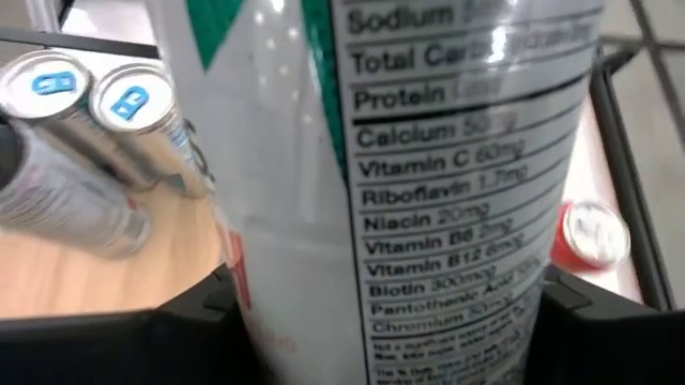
What's the distance from my viewpoint to the white can at pixel (429, 183)? Reply in plain English. From the viewpoint of this photo, the white can at pixel (429, 183) is 4.6 centimetres away.
need distance the white can at pixel (429, 183) to the surface at (17, 108)
Reply in plain English. A string stretched from the white can at pixel (429, 183) to the surface at (17, 108) would measure 27.2 centimetres.
How far is the surface at (17, 108) from where the picture was taken? Reply in plain English. The surface at (17, 108) is at a depth of 21.2 centimetres.
From this vantage point, how far off is the surface at (414, 66)? Reply in plain English. The surface at (414, 66) sits 4.0 centimetres from the camera.
